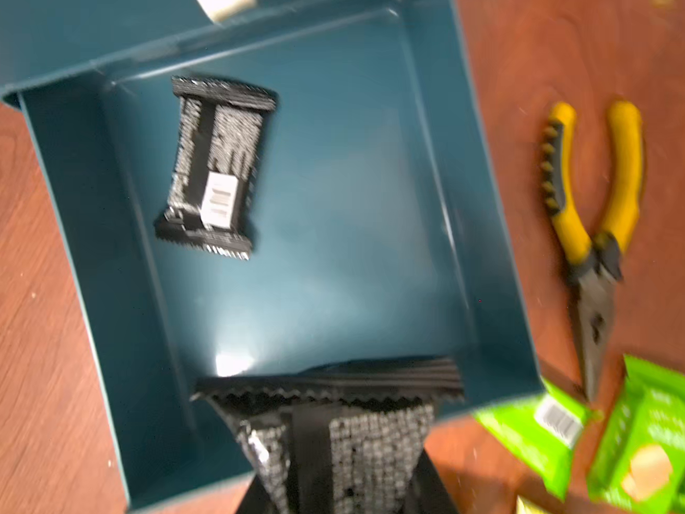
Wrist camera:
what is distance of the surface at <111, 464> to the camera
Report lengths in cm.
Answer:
about 21.6 centimetres
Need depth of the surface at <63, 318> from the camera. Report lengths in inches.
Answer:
about 8.4 inches
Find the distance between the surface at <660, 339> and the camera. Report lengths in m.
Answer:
about 0.214 metres
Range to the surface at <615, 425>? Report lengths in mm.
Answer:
about 206 millimetres
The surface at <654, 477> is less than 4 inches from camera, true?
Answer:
no
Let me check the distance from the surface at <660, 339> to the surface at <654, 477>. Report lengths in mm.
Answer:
about 74 millimetres
